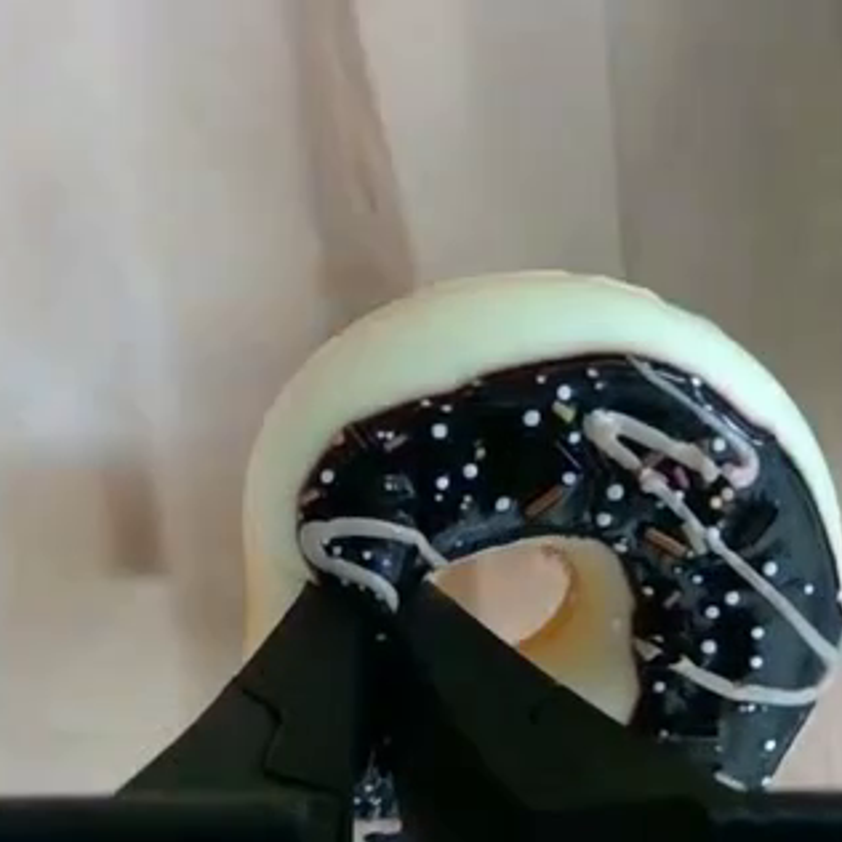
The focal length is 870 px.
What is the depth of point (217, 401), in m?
0.155
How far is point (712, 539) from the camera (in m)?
0.099
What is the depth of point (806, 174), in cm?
15.6
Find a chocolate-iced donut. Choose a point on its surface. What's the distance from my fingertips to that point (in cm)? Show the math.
Where the fingertips would meet: pixel (385, 619), depth ~ 10.9 cm
Chocolate-iced donut: pixel (587, 427), depth ~ 9.5 cm
Forward = object depth - fingertip depth = 9.5 - 10.9 = -1.4 cm
Right of the fingertips ~ 2.1 cm
Down from the fingertips ~ -2.3 cm
Distance = sqrt(forward**2 + right**2 + down**2) = sqrt((-1.4)**2 + 2.1**2 + (-2.3)**2) = 3.4 cm
